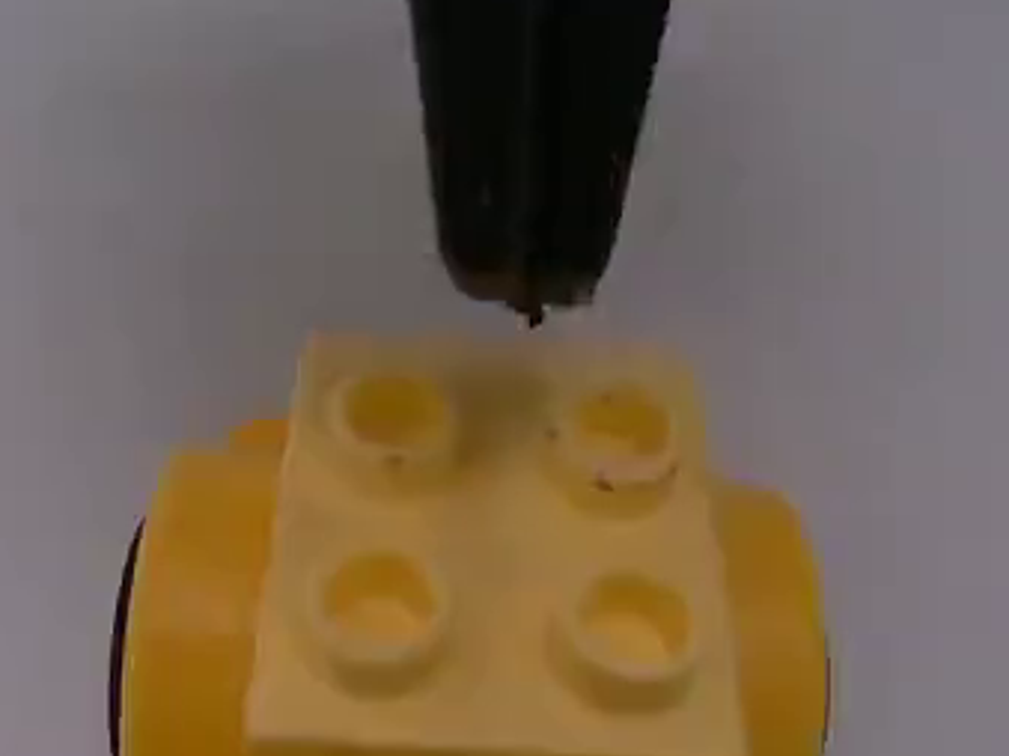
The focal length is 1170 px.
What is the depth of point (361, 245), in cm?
16.3
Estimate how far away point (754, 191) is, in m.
0.17
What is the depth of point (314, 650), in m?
0.07
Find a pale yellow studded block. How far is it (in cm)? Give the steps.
Location: (495, 605)
Endpoints: (270, 566), (725, 588)
Size in pixels = √((725 - 270)² + (588 - 566)²) = 456 px
Actual size ≈ 3.1 cm
Distance = focal length × actual size / size in pixels = 1170 × 3.1 / 456 = 8.0 cm
